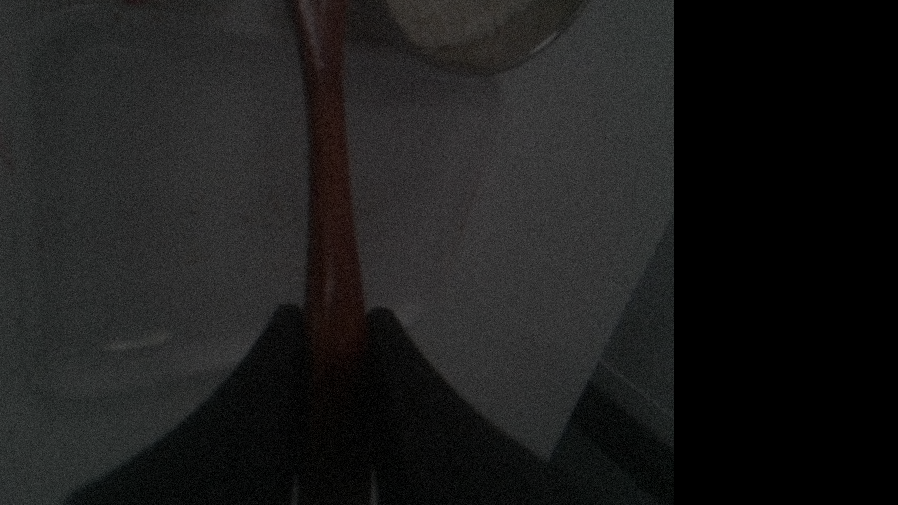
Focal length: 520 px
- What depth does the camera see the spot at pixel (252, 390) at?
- approximately 0.082 meters
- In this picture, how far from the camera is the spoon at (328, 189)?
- approximately 0.105 meters
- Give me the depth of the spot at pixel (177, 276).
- approximately 0.262 meters
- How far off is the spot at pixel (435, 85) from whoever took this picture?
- approximately 0.295 meters
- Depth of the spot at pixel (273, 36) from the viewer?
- approximately 0.236 meters
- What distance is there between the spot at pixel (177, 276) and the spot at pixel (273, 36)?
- approximately 0.125 meters
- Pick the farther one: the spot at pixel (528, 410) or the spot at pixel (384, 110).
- the spot at pixel (528, 410)
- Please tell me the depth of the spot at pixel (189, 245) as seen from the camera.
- approximately 0.258 meters
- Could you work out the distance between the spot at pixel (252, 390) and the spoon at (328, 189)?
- approximately 0.042 meters
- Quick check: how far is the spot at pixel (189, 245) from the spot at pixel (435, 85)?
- approximately 0.162 meters
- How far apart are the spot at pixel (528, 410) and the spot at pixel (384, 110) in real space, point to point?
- approximately 0.387 meters
